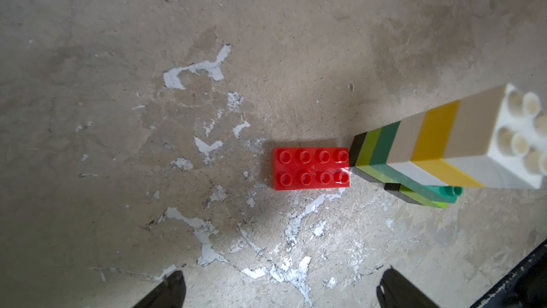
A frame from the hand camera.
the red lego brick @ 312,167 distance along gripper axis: 0.084 metres
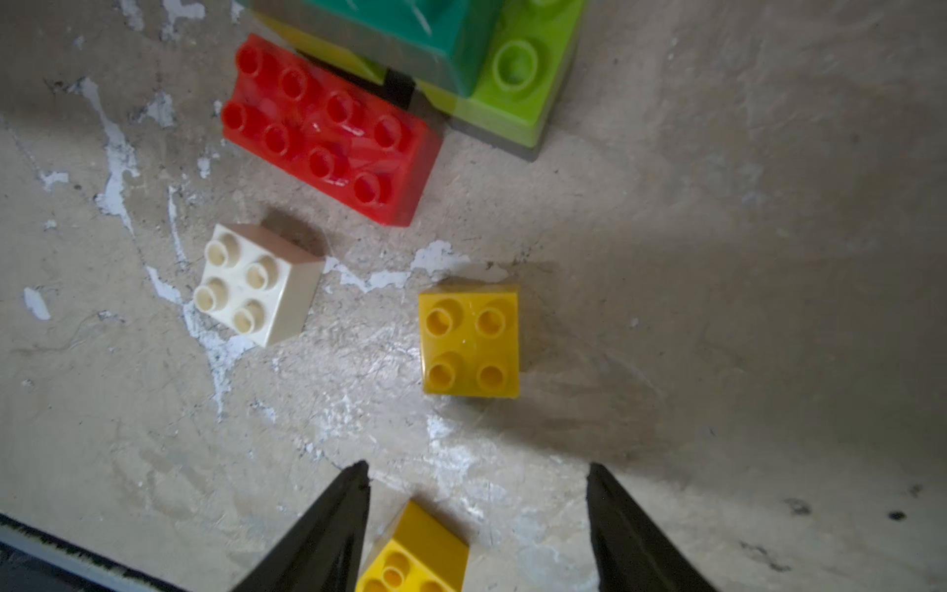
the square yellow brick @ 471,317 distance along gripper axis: 0.027 metres
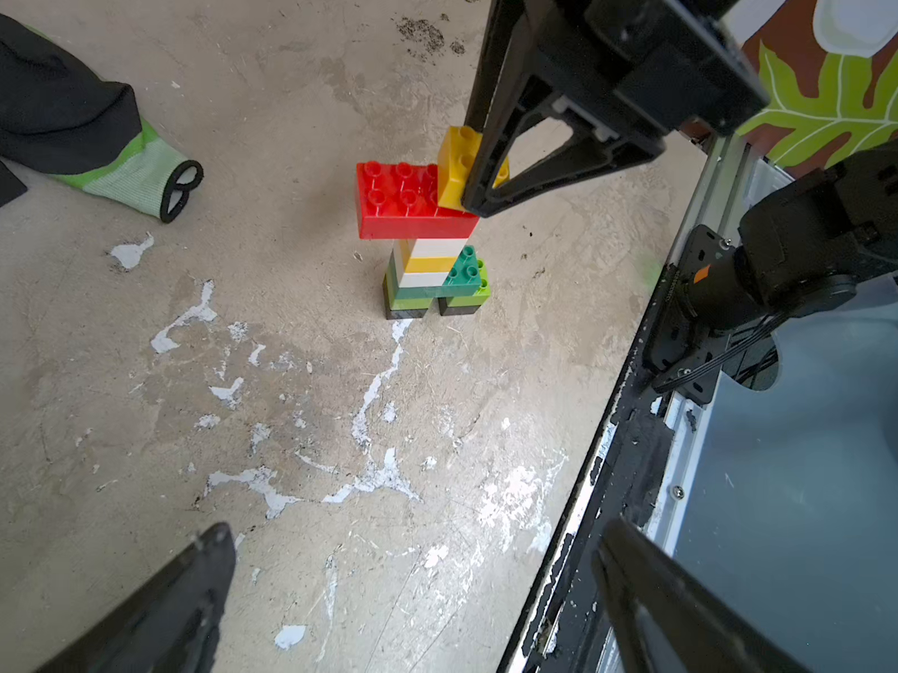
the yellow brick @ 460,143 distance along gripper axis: 0.137 metres
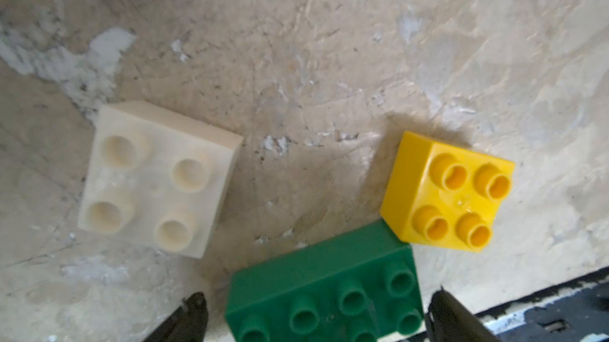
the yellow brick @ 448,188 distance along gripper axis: 0.006 metres
